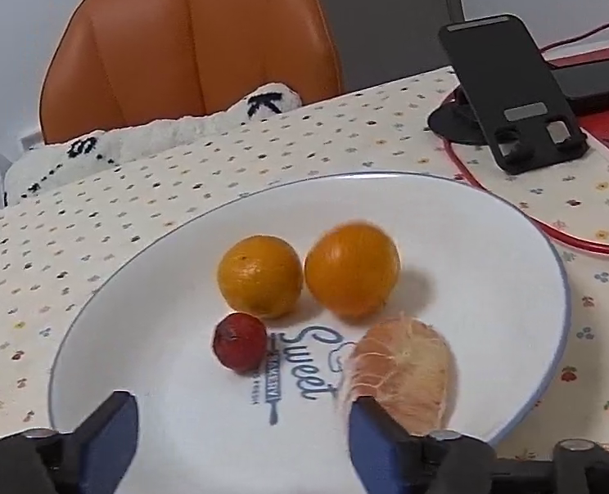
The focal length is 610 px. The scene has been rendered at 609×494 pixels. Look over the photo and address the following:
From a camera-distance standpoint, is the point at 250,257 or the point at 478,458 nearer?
the point at 478,458

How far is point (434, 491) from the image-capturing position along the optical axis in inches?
3.10

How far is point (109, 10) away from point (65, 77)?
121 millimetres

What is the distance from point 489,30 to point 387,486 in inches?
14.29

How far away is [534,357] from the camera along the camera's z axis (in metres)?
0.189

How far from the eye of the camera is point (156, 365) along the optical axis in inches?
10.51

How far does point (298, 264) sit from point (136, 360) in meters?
0.085

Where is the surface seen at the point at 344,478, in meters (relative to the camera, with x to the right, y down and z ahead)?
(0.015, 0.078, 0.196)

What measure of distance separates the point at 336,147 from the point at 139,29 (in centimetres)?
52.8

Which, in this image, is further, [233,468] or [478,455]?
[233,468]

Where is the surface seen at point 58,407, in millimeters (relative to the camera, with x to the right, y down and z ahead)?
(-92, 61, 213)

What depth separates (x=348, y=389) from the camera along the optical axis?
0.205 metres

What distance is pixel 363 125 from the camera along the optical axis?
462 millimetres

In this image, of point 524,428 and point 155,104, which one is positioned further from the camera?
point 155,104

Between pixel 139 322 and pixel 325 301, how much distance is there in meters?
0.089

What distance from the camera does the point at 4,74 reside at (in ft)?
5.209

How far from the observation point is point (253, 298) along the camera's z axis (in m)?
0.267

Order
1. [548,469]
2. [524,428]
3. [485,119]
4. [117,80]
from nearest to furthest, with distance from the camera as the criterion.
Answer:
[548,469]
[524,428]
[485,119]
[117,80]

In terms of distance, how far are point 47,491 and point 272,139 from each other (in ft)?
1.453

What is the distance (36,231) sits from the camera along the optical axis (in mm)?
468

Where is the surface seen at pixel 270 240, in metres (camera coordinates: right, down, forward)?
(-0.015, -0.003, 0.275)

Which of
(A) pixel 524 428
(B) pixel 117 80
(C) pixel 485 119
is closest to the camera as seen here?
(A) pixel 524 428

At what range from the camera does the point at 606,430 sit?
0.622 feet
